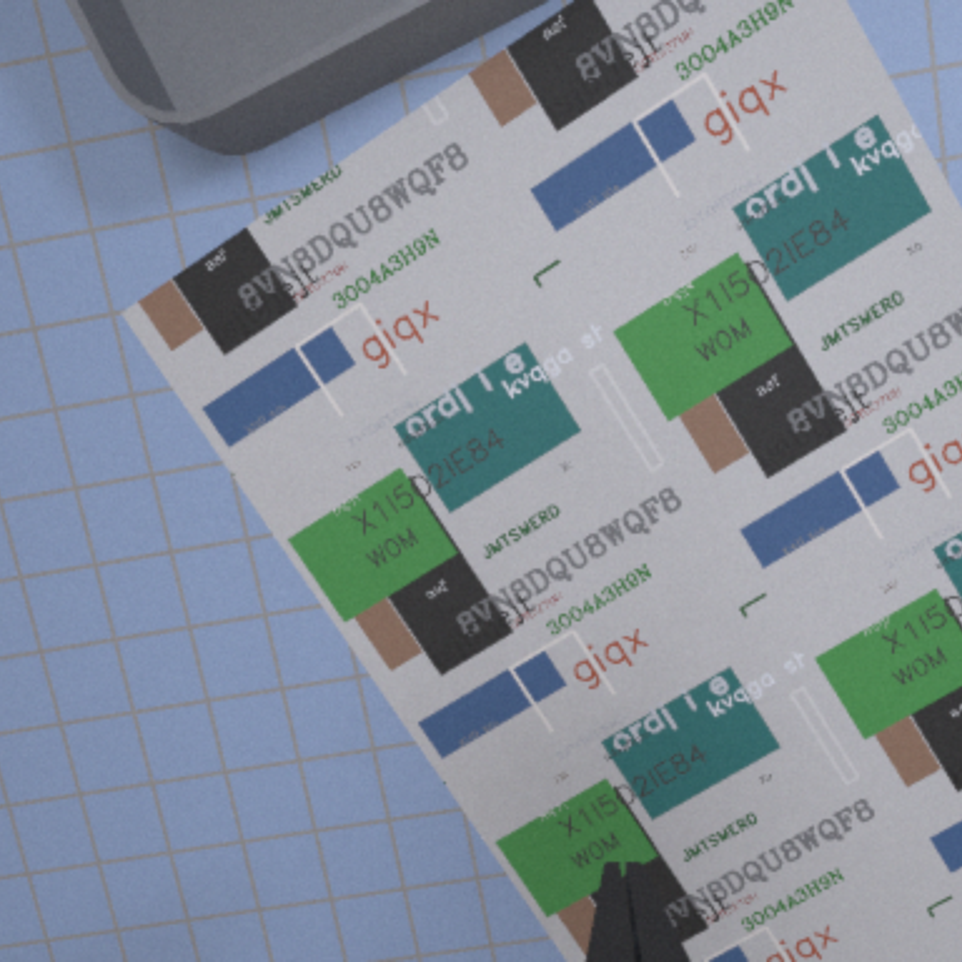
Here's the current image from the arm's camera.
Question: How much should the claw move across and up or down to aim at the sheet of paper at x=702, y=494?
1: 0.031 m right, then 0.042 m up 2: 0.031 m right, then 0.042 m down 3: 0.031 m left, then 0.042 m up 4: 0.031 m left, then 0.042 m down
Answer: 1

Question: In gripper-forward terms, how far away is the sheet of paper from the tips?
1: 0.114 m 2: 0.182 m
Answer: 1

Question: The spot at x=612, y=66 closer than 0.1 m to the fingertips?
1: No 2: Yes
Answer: 1

